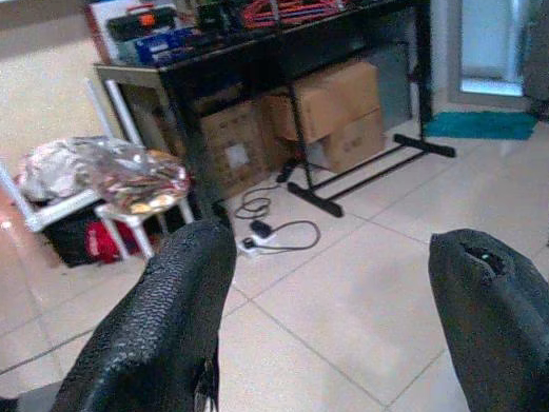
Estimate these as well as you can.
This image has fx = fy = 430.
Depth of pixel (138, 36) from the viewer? 170.5 centimetres.
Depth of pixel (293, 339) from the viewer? 117.3 centimetres.
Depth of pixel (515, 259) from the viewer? 8.1 centimetres.
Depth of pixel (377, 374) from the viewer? 102.2 centimetres.
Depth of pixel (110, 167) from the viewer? 146.3 centimetres.
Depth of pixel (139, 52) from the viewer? 164.4 centimetres.
